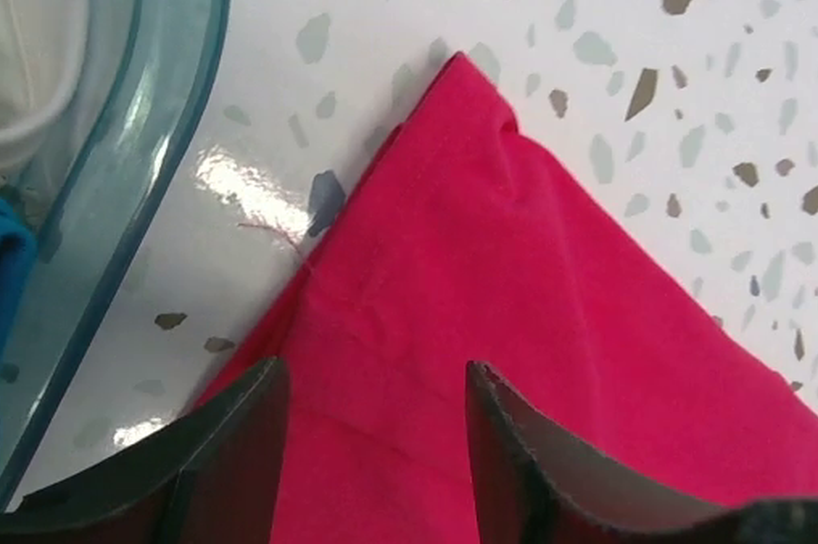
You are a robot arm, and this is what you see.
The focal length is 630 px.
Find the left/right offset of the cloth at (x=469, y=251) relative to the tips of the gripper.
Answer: Right: 2.9 cm.
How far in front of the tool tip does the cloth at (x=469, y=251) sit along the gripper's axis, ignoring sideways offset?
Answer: Approx. 7.0 cm.
